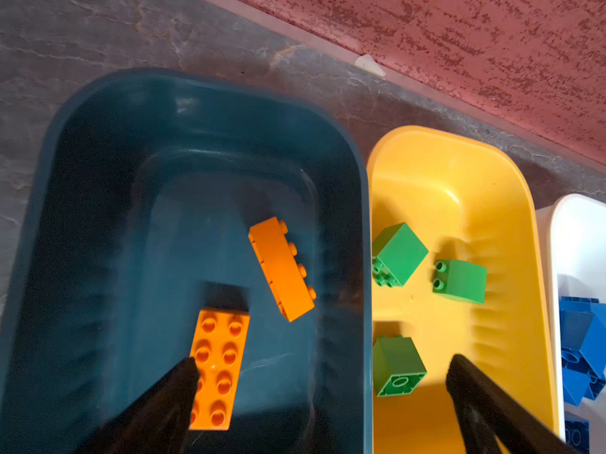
| estimated depth of the surface at (103, 263) | 0.167 meters |
| depth at the surface at (76, 57) | 0.196 meters |
| lens-to-surface at (144, 386) distance | 0.173 meters |
| depth at the surface at (397, 349) | 0.201 meters |
| range the surface at (256, 122) to the surface at (211, 268) | 0.102 meters |
| distance the surface at (76, 57) to the surface at (144, 386) | 0.220 meters |
| the surface at (511, 275) distance from viewpoint | 0.212 meters |
